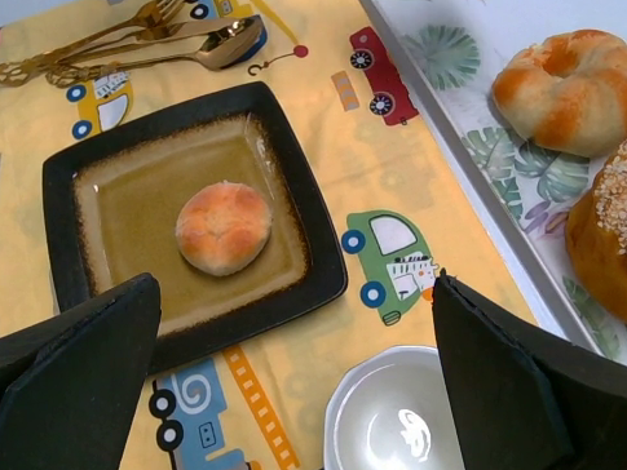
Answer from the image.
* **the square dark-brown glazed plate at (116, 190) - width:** 199 mm
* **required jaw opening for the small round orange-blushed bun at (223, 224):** 68 mm
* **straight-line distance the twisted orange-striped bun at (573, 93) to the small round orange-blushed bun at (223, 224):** 261 mm
